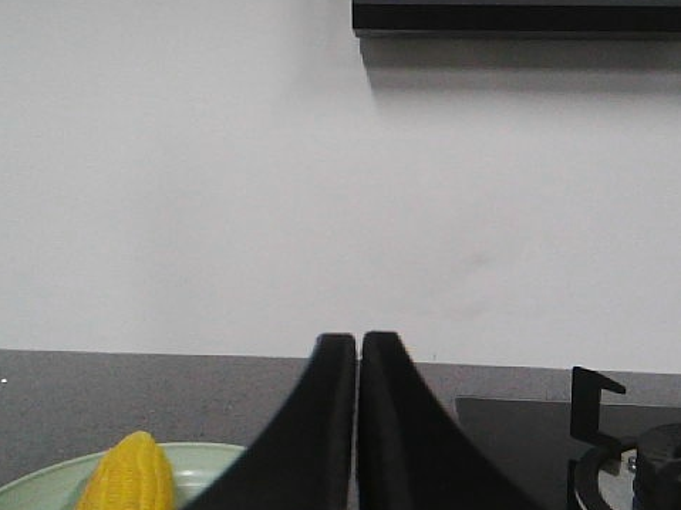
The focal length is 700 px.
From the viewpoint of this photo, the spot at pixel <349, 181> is 71.5 centimetres away.
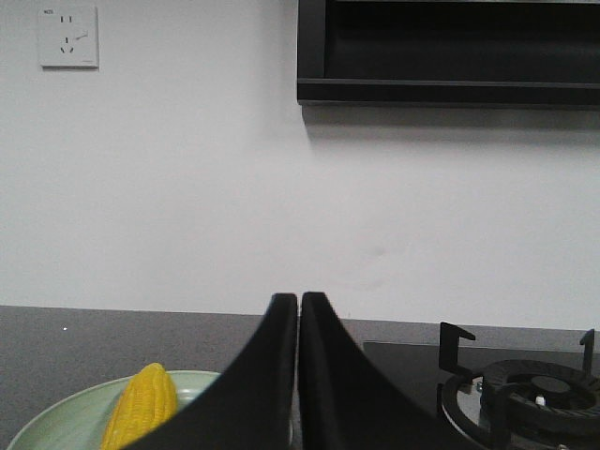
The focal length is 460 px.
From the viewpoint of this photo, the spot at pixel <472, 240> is 71.8 centimetres away.
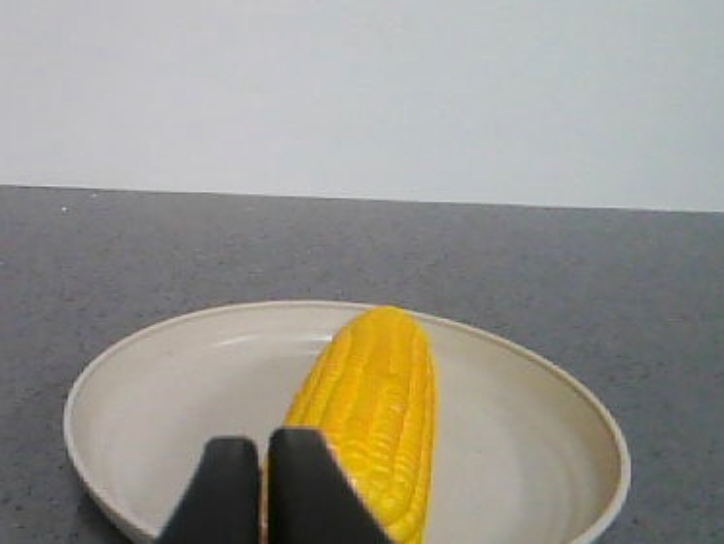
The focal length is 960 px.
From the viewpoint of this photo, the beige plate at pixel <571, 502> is 34.1 centimetres away.
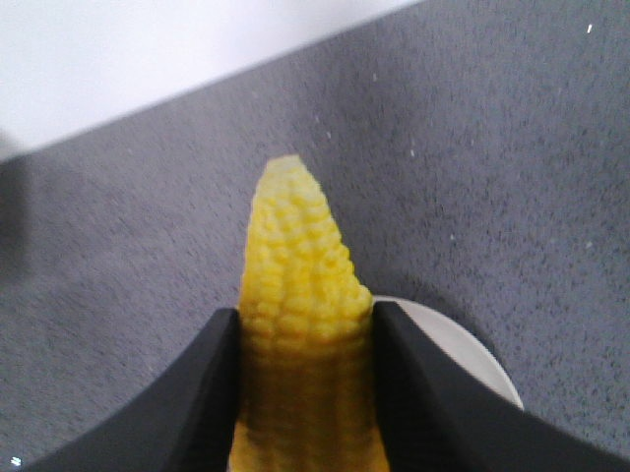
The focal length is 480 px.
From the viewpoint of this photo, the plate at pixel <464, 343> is 34.0 centimetres away.
